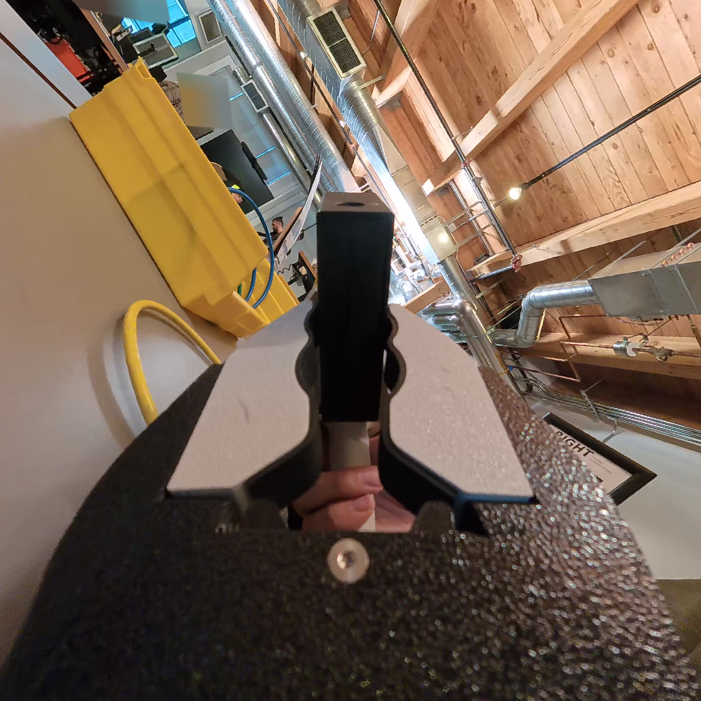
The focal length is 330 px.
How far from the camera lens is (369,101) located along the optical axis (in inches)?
139.05

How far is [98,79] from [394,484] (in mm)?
4539

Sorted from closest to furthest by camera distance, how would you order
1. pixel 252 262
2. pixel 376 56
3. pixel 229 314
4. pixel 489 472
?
pixel 489 472 → pixel 252 262 → pixel 229 314 → pixel 376 56

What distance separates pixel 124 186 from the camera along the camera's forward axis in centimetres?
34.1

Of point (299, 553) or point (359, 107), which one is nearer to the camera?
point (299, 553)

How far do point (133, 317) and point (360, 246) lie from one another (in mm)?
157

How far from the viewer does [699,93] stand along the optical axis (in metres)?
1.843

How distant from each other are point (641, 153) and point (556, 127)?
69.7 cm

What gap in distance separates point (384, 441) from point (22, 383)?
0.407 feet

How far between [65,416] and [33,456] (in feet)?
0.073

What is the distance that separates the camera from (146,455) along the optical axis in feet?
0.229

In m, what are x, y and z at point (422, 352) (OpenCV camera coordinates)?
(0.021, 0.000, 0.098)

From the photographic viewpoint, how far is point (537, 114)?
2.709m

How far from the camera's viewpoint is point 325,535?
54 millimetres

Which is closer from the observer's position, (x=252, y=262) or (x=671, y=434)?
(x=252, y=262)

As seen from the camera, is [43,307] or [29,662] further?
[43,307]

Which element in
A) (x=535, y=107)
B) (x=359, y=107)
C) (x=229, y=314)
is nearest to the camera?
(x=229, y=314)

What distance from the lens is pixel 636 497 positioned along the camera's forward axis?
264.4cm

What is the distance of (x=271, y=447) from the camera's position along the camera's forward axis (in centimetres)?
7.1

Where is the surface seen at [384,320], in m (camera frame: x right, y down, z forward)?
(0.012, -0.011, 0.115)

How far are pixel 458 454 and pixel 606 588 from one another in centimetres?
2.8

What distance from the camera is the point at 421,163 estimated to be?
4313 millimetres

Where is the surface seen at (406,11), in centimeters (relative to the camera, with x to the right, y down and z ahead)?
(49.0, -298.8, 275.8)
